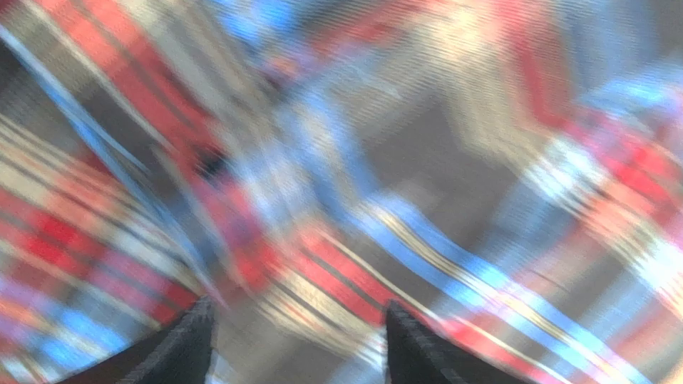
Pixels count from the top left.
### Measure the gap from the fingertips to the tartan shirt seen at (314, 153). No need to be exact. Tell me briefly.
Distance is 6 cm.

